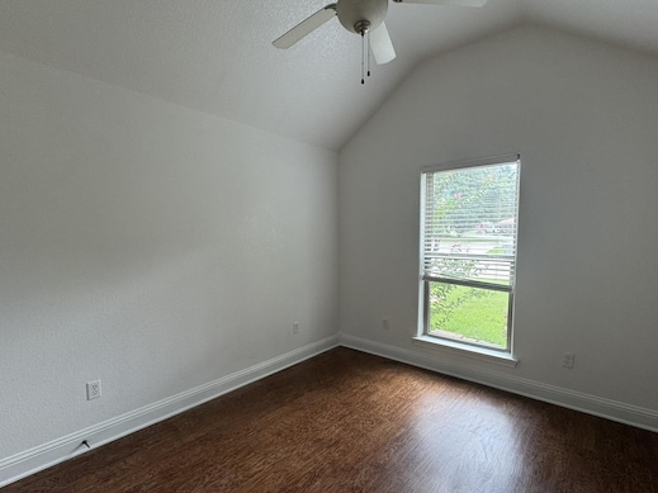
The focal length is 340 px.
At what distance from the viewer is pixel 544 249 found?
8.73 feet

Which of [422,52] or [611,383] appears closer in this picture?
[611,383]

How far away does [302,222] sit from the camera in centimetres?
359

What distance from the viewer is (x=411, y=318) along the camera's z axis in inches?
137

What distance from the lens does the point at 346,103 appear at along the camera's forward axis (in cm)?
328

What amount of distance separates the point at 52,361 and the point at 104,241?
779 mm

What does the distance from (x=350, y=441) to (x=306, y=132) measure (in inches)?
108

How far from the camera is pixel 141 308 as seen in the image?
2408mm

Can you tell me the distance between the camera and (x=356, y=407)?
8.54 ft

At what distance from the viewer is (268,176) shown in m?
3.25

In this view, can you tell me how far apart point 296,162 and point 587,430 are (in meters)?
3.26

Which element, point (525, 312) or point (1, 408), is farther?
point (525, 312)

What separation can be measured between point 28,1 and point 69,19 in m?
0.16

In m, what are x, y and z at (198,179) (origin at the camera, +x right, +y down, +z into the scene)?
(-1.03, -0.52, 2.72)

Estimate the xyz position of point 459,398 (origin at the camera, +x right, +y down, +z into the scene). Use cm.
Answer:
(109, 127, 272)

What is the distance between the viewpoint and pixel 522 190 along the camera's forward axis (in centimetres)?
274

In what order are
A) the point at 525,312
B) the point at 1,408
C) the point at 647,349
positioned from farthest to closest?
the point at 525,312 > the point at 647,349 > the point at 1,408

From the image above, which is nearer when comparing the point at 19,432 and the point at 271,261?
the point at 19,432

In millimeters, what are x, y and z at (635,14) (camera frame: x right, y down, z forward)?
(1702, -1279, 1912)

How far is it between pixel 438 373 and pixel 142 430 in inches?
99.9

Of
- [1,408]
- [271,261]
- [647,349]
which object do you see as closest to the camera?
[1,408]

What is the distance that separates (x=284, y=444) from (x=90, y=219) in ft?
6.24

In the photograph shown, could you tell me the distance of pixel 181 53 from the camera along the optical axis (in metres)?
2.25
